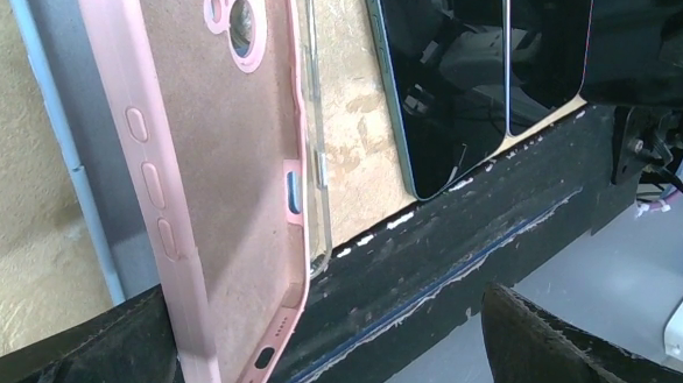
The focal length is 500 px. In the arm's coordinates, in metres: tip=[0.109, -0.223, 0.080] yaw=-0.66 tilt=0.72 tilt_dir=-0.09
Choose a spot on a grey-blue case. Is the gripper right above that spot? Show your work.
Grey-blue case: at (50, 76)
Spot straight below the gripper: (273, 238)
Error right in the picture ≈ -0.052 m
Error up in the picture ≈ 0.059 m
Picture right, in the arm's axes = (cos(yaw), sin(yaw)) = (cos(-0.66), sin(-0.66)) = (0.790, -0.613)
Picture up, in the arm's axes = (-sin(yaw), cos(yaw)) = (0.613, 0.790)
Move = error right · picture right + error up · picture up = -0.052 · (0.790, -0.613) + 0.059 · (0.613, 0.790) = (-0.005, 0.078) m
Target = tip + move = (0.109, -0.223) + (-0.005, 0.078) = (0.104, -0.145) m
Distance to move = √((-0.005)² + 0.078²) = 0.078 m
Lined up (within 0.02 m)? 0.078 ≥ 0.02, so no
